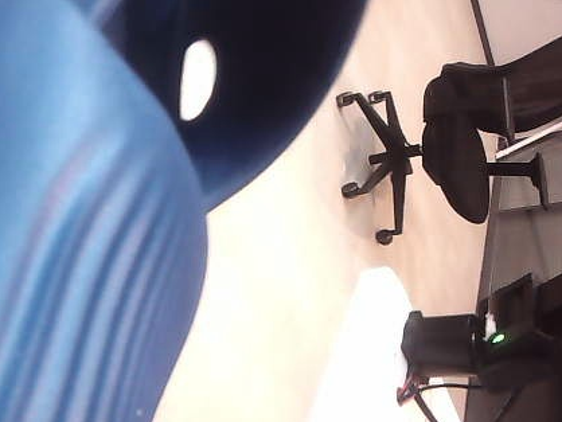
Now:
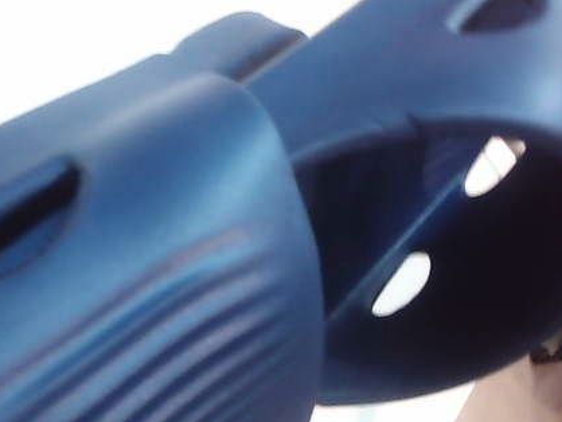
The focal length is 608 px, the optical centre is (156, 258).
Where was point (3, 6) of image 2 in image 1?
out of view
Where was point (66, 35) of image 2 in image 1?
out of view
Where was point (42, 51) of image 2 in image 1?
out of view
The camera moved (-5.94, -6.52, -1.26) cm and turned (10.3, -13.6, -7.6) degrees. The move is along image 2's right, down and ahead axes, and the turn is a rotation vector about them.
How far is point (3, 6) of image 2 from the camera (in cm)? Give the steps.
Same point in image 1: out of view, so can't triangulate
Depth ≈ 21.1 cm
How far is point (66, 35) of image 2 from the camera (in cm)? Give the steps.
Same point in image 1: out of view, so can't triangulate
Depth ≈ 22.6 cm
